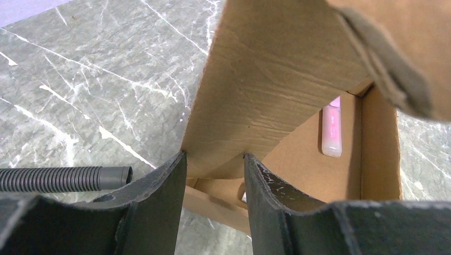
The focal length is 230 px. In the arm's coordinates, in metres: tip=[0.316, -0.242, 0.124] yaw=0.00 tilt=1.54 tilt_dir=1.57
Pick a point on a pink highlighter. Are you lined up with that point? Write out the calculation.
Pink highlighter: at (331, 142)
Spot straight below the gripper: (215, 155)
Gap right in the image ≈ 0.146 m
Gap up in the image ≈ 0.085 m
Image right, in the arm's axes = (cos(yaw), sin(yaw)) = (cos(0.00), sin(0.00)) = (1.000, 0.000)
Image up, in the arm's axes = (-sin(yaw), cos(yaw)) = (0.000, 1.000)
Move = gap right · image right + gap up · image up = 0.146 · (1.000, 0.000) + 0.085 · (0.000, 1.000) = (0.146, 0.085) m
New position = tip + move = (0.316, -0.242) + (0.146, 0.085) = (0.462, -0.157) m
Distance to move = √(0.146² + 0.085²) = 0.169 m
Lined up (within 0.02 m)? 0.169 ≥ 0.02, so no
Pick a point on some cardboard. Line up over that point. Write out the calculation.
Cardboard: at (284, 64)
Spot straight below the gripper: (215, 155)
Gap right in the image ≈ 0.022 m
Gap up in the image ≈ -0.006 m, ignoring height (the point only appears above the landing spot because of the viewpoint)
Image right, in the arm's axes = (cos(yaw), sin(yaw)) = (cos(0.00), sin(0.00)) = (1.000, 0.000)
Image up, in the arm's axes = (-sin(yaw), cos(yaw)) = (0.000, 1.000)
Move = gap right · image right + gap up · image up = 0.022 · (1.000, 0.000) + (-0.006) · (0.000, 1.000) = (0.022, -0.006) m
New position = tip + move = (0.316, -0.242) + (0.022, -0.006) = (0.338, -0.248) m
Distance to move = √(0.022² + (-0.006)²) = 0.023 m
Lined up before the move (within 0.02 m)? 0.023 ≥ 0.02, so no
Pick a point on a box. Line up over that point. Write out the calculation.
Box: at (357, 175)
Spot straight below the gripper: (215, 155)
Gap right in the image ≈ 0.176 m
Gap up in the image ≈ 0.048 m, ignoring height (the point only appears below the landing spot because of the viewpoint)
Image right, in the arm's axes = (cos(yaw), sin(yaw)) = (cos(0.00), sin(0.00)) = (1.000, 0.000)
Image up, in the arm's axes = (-sin(yaw), cos(yaw)) = (0.000, 1.000)
Move = gap right · image right + gap up · image up = 0.176 · (1.000, 0.000) + 0.048 · (0.000, 1.000) = (0.176, 0.048) m
New position = tip + move = (0.316, -0.242) + (0.176, 0.048) = (0.492, -0.194) m
Distance to move = √(0.176² + 0.048²) = 0.182 m
Lined up before the move (within 0.02 m)? 0.182 ≥ 0.02, so no
